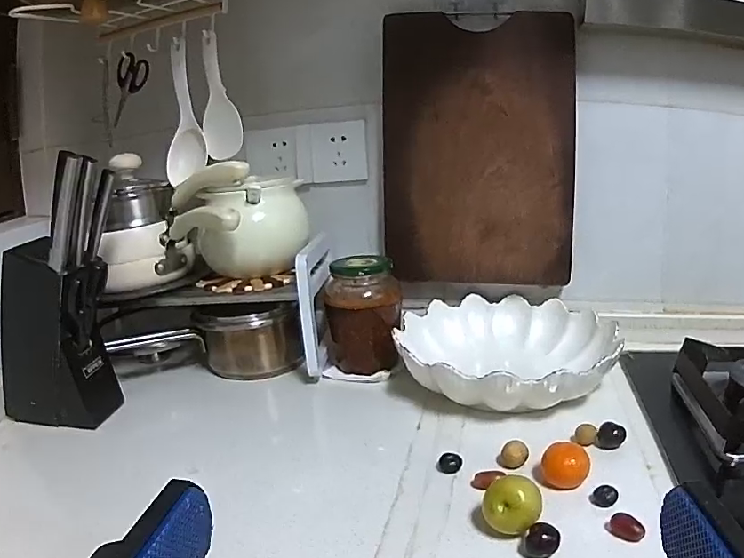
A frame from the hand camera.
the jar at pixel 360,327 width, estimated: 9.6 cm.
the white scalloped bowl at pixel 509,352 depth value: 75.6 cm.
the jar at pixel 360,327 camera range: 68.8 cm.
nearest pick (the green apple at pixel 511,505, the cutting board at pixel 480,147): The green apple.
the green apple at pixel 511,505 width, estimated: 4.8 cm.
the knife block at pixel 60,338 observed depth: 52.8 cm.
